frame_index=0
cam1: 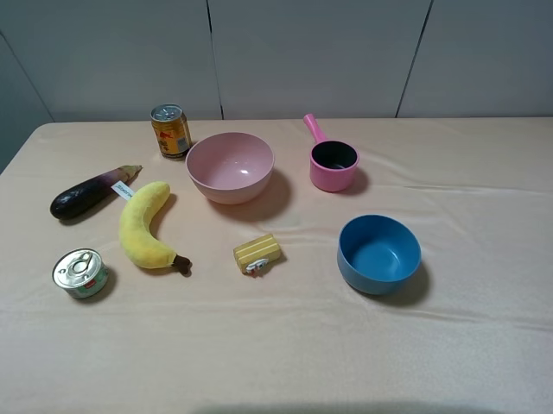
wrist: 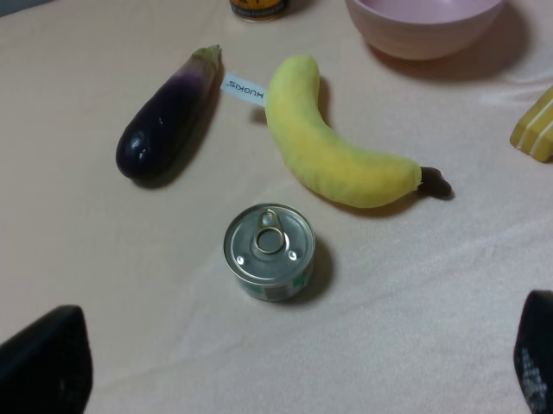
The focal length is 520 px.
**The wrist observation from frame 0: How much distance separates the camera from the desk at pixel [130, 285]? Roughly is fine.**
394 mm

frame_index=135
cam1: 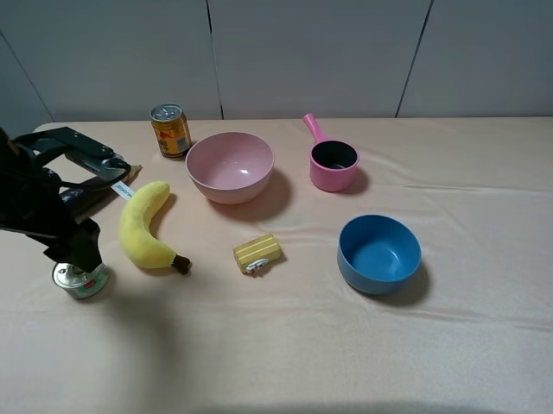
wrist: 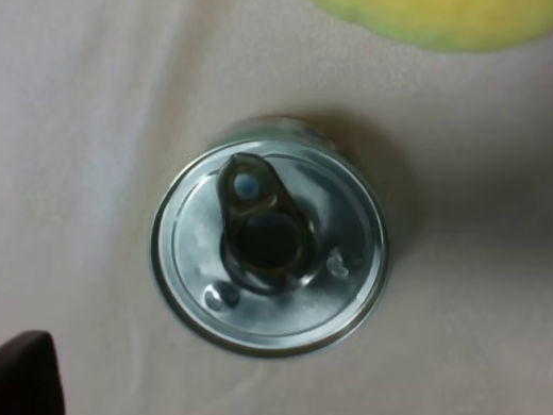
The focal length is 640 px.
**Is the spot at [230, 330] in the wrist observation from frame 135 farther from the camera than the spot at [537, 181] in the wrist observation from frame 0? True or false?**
false

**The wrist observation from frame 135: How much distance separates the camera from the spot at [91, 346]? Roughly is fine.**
199 mm

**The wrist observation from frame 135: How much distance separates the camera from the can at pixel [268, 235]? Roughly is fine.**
168 mm

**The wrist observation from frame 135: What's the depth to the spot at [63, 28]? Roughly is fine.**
179 mm

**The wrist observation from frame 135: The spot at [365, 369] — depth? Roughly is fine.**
192 mm

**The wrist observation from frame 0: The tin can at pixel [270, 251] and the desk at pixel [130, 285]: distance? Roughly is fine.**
116 mm

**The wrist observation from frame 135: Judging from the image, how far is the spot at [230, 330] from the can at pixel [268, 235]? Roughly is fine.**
31 mm

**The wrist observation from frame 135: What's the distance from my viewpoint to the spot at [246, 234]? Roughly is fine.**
169 mm

